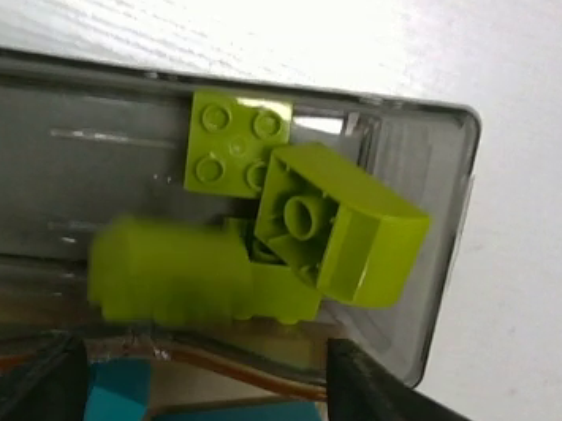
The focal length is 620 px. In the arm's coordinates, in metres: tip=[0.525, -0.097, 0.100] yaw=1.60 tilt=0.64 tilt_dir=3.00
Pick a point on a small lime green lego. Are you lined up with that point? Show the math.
Small lime green lego: at (331, 220)
Where the gripper would land if lowered vertically: (194, 301)
Offset right in the picture ≈ 0.040 m
Offset up in the picture ≈ 0.025 m
Picture right, in the arm's axes = (cos(yaw), sin(yaw)) = (cos(1.60), sin(1.60)) = (-0.029, 1.000)
Picture up, in the arm's axes = (-sin(yaw), cos(yaw)) = (-1.000, -0.029)
Move = offset right × picture right + offset up × picture up = 0.040 × (-0.029, 1.000) + 0.025 × (-1.000, -0.029) = (-0.026, 0.039) m
Goal = tip + move = (0.525, -0.097) + (-0.026, 0.039) = (0.499, -0.058) m
Distance to move = √((-0.026)² + 0.039²) = 0.047 m
Lined up (within 0.02 m)? 0.047 ≥ 0.02, so no
